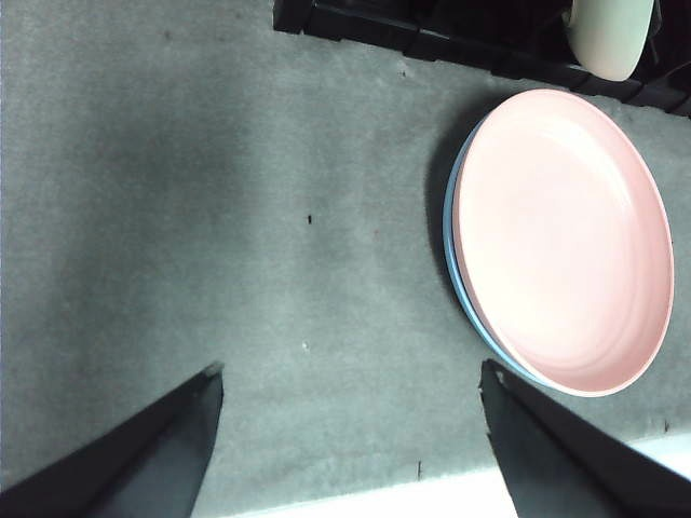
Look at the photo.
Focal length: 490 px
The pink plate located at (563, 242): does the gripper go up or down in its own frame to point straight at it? down
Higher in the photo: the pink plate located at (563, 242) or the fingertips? the pink plate located at (563, 242)
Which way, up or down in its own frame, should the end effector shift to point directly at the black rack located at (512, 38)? up
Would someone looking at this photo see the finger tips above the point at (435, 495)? yes
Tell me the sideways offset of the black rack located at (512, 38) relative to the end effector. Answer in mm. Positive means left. -109
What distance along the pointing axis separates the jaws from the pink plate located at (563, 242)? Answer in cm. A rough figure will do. 23
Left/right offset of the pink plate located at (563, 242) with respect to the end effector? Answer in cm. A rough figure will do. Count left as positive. -15
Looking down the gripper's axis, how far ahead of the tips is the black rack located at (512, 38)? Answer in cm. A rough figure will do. 27
